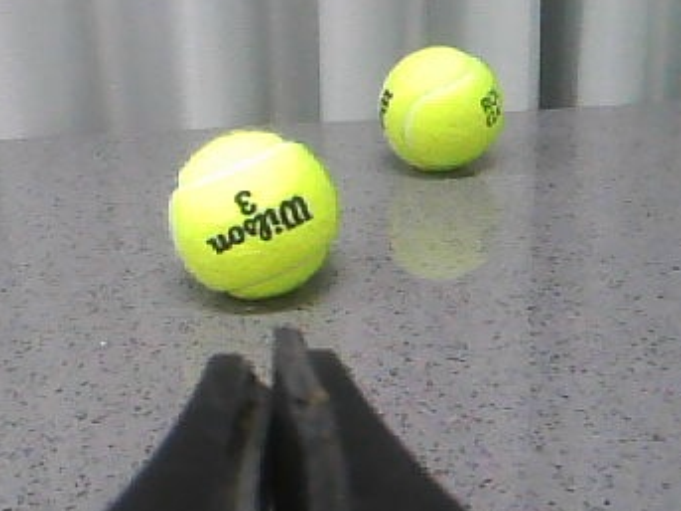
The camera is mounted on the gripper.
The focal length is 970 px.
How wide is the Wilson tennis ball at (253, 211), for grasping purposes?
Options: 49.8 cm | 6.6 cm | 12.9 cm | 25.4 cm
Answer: 6.6 cm
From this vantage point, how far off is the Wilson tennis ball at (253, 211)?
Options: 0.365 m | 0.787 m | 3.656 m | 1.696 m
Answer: 0.365 m
